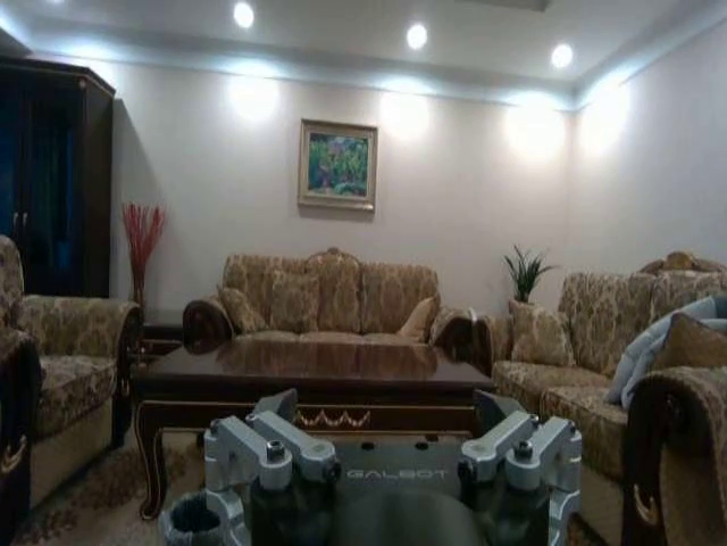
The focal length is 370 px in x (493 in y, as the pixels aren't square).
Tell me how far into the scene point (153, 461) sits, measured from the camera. 1.62 metres
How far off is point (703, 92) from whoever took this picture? 2.55 metres
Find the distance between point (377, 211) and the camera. 3.74 metres
